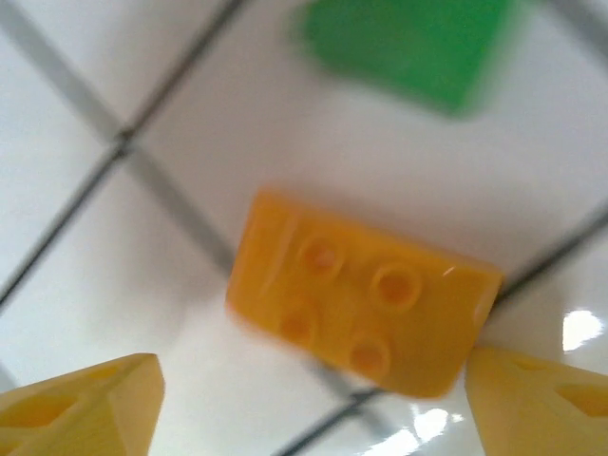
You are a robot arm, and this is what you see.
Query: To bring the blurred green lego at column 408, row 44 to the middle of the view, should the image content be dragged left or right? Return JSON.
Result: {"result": "left"}
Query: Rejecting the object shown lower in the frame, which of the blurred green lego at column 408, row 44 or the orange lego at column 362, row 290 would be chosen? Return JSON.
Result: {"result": "the blurred green lego"}
